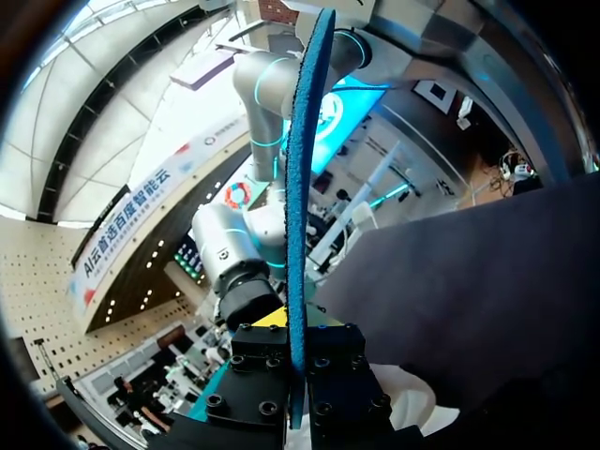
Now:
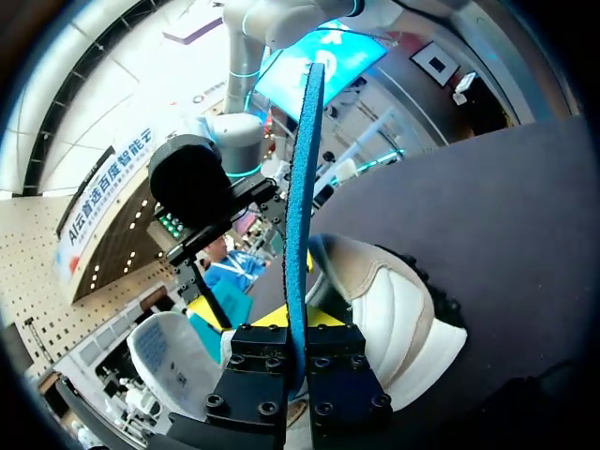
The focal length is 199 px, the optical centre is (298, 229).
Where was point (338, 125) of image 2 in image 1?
[349, 162]
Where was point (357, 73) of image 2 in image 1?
[364, 113]
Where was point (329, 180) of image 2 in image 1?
[346, 222]
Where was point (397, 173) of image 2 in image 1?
[414, 236]
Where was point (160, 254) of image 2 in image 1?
[178, 293]
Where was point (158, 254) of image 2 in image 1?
[176, 293]
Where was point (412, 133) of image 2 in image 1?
[421, 165]
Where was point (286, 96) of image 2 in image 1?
hidden
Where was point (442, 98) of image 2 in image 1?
[447, 126]
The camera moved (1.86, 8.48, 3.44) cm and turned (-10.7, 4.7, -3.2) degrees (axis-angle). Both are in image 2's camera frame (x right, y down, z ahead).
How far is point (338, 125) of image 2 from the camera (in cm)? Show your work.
Match in image 1: (349, 162)
Lens distortion: too large to triangulate
Depth by eye ≈ 387.1 cm
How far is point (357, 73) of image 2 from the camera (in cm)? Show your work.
Match in image 1: (364, 113)
Lens distortion: too large to triangulate
Depth by eye ≈ 110.7 cm
